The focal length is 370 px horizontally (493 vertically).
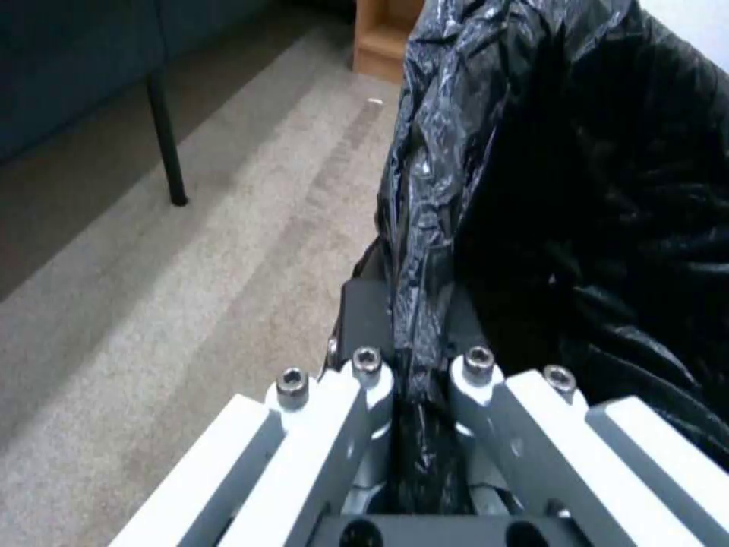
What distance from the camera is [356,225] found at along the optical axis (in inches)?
26.77

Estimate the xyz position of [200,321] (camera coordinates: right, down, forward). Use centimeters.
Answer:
(-23.3, 5.1, 52.9)

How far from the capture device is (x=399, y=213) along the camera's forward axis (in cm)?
12.1

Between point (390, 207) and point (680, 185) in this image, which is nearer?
point (390, 207)

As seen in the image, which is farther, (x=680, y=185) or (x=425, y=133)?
(x=680, y=185)

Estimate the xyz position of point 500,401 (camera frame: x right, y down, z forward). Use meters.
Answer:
(0.030, 0.021, 0.083)

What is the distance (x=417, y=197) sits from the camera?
0.369ft

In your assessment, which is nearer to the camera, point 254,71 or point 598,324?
point 598,324

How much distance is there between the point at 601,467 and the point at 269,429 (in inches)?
2.49

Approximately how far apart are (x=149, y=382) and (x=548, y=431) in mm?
507

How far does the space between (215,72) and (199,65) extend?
57 mm

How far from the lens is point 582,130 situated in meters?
0.169

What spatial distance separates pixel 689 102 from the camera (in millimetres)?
157

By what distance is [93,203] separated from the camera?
655mm

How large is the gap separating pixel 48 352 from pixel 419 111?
22.17 inches

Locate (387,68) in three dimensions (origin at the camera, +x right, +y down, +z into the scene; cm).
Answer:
(6.9, -44.2, 106.8)

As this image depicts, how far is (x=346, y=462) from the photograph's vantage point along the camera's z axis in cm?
8.1

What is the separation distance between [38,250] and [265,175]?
14.77 inches

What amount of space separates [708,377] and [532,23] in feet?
0.541

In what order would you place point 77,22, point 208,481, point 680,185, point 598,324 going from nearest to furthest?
point 208,481, point 680,185, point 598,324, point 77,22

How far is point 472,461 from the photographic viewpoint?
9.3 cm

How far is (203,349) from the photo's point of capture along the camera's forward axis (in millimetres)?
504

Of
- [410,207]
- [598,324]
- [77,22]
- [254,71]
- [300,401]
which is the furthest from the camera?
[254,71]
